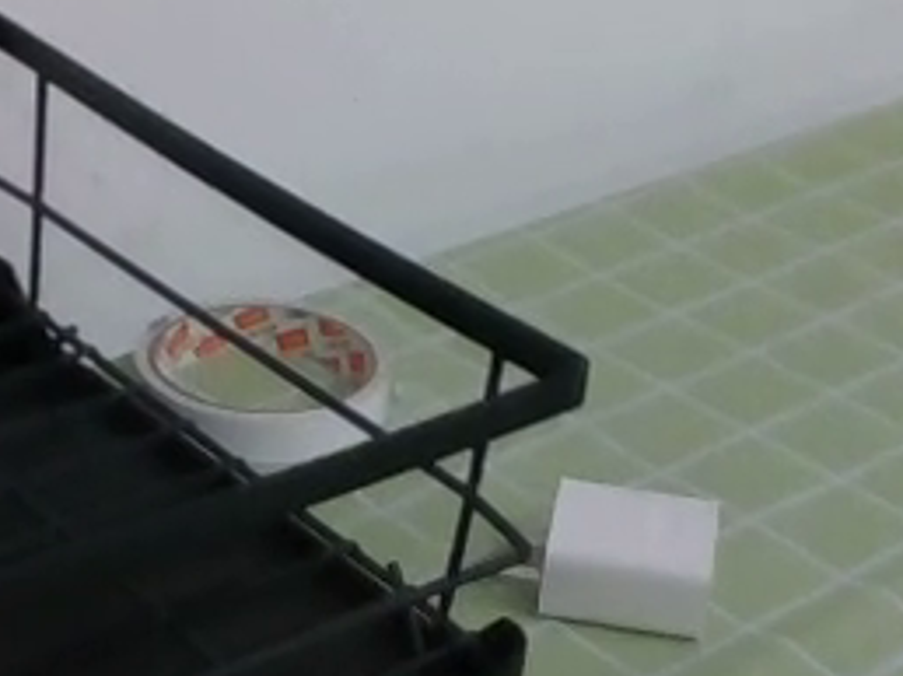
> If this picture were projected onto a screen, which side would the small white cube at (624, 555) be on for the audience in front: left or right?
right
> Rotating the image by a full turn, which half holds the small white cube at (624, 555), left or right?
right
